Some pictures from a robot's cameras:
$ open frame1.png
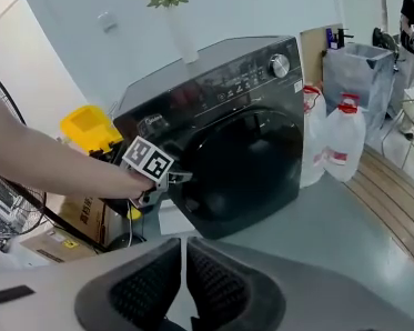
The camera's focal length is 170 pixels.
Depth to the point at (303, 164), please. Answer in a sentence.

The depth of the point at (303, 164) is 834mm.

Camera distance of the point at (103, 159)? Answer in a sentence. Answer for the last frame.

The range from the camera to the point at (103, 159) is 1059mm.

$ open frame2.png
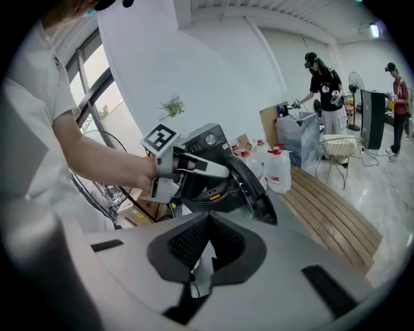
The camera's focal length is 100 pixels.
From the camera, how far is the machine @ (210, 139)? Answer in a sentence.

The camera is separated from the machine @ (210, 139) by 625mm.

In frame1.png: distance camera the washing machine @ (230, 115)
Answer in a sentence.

The camera is separated from the washing machine @ (230, 115) by 465mm.

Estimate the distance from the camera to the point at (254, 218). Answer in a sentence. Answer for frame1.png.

Looking through the camera, the point at (254, 218) is about 886mm away.

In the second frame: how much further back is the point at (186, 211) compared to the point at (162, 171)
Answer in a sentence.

The extra depth of the point at (186, 211) over the point at (162, 171) is 1065mm.

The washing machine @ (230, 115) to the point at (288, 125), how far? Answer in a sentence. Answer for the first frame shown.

Between the washing machine @ (230, 115) and the point at (288, 125), the distance is 232mm.

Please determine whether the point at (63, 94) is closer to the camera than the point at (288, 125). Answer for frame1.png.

no

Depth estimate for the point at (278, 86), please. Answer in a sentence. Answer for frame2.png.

The range from the camera to the point at (278, 86) is 1105mm.

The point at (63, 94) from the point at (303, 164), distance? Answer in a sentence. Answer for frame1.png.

The Euclidean distance from the point at (63, 94) to the point at (303, 164) measures 1713mm.

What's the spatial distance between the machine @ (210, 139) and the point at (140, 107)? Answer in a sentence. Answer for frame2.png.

The distance separating the machine @ (210, 139) and the point at (140, 107) is roughly 1208mm.

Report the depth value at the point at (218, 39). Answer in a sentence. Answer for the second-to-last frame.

In camera coordinates, the point at (218, 39) has a depth of 941mm.

